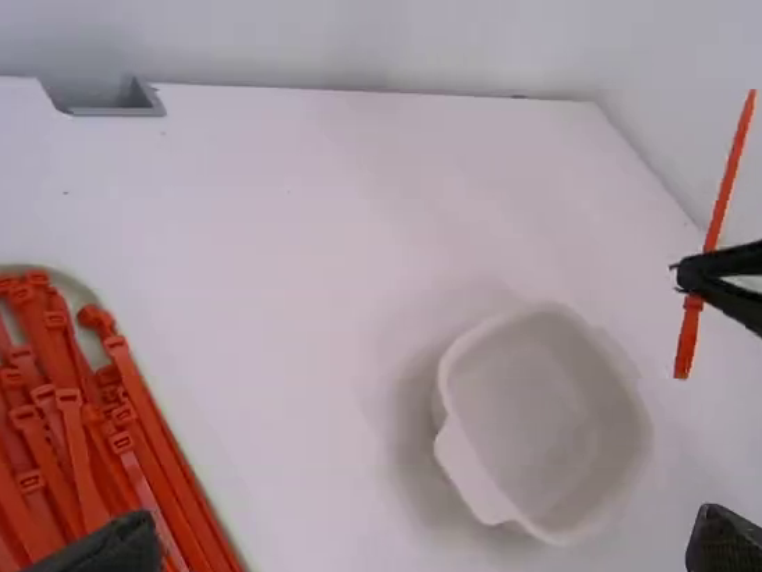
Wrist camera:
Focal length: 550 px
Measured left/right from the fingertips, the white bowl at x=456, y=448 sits 1.8 centimeters to the right.
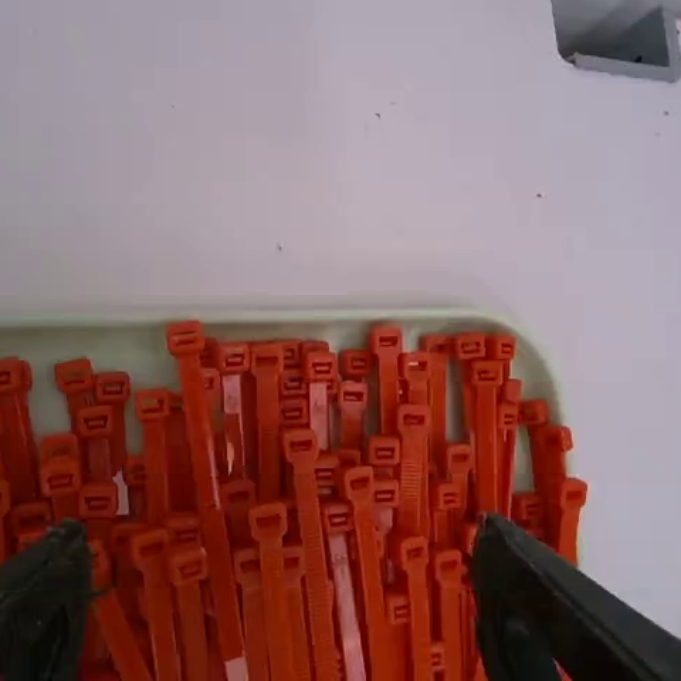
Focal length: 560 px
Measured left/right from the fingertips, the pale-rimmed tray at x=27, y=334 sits 6.6 centimeters to the left.
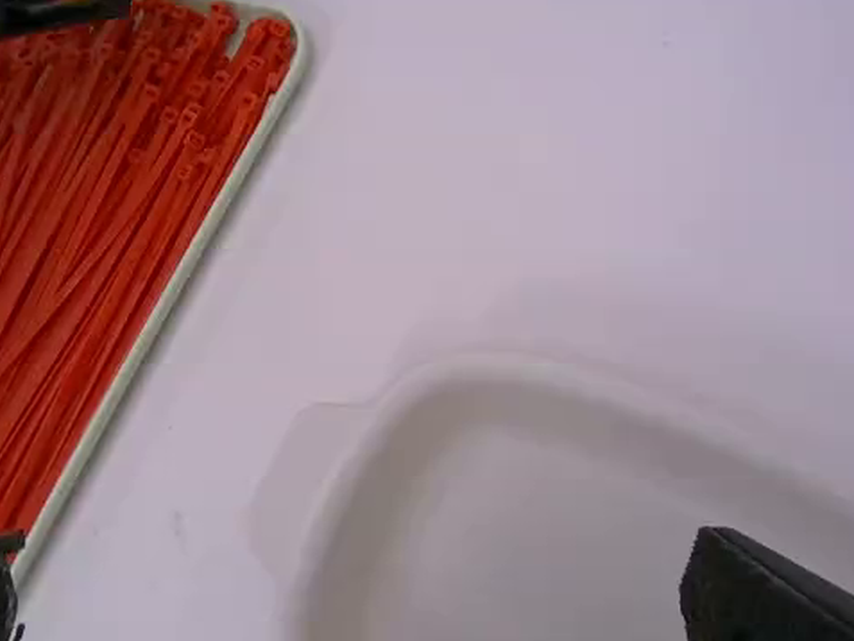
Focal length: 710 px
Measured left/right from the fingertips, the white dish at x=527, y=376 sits 5.7 centimeters to the right.
